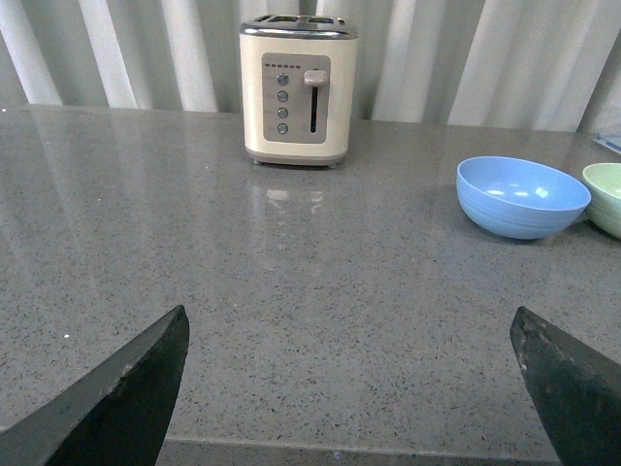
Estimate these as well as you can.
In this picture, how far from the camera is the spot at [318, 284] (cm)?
Approx. 33.9 centimeters

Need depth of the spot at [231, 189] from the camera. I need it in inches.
Approx. 19.6 inches

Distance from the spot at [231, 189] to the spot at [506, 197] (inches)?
Approx. 13.3 inches

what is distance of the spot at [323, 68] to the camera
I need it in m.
Approx. 0.465 meters

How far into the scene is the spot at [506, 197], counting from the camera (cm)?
Approx. 45.8 centimeters

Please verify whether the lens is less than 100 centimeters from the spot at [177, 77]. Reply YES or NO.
YES

